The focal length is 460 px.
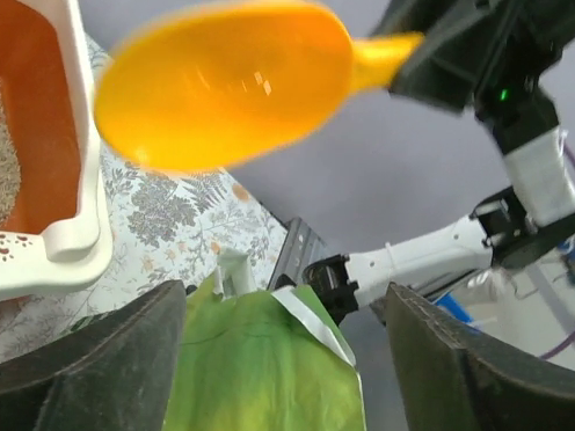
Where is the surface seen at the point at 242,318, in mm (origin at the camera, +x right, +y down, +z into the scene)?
(-28, 65, 283)

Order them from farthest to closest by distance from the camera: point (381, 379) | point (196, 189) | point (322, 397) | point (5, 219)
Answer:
point (381, 379)
point (196, 189)
point (5, 219)
point (322, 397)

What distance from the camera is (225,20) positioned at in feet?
0.512

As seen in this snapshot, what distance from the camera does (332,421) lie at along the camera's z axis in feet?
0.673

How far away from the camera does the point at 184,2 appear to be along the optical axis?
30.89 inches

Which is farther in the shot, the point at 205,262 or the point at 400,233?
the point at 400,233

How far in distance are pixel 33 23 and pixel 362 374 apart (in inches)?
28.43

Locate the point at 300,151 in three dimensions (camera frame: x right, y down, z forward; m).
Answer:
(0.026, -0.123, 0.885)

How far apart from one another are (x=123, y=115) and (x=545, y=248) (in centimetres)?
58.0

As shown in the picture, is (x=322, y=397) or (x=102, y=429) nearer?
(x=102, y=429)

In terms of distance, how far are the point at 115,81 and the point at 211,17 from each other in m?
0.041

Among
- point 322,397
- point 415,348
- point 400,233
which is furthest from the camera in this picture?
point 400,233

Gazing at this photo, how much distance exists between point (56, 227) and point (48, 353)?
32.4cm

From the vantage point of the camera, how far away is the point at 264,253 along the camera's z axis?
801 millimetres

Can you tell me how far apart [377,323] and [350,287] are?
375 mm

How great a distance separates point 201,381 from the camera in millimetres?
259

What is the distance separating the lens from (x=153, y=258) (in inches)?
23.66

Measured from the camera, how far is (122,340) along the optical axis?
9.7 centimetres

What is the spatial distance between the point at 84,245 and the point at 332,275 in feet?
1.183

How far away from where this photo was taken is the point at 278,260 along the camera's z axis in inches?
32.28

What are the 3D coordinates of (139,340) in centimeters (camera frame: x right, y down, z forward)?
(-3.6, 3.0, 10.8)

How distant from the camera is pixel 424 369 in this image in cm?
10.7

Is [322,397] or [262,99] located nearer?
[262,99]
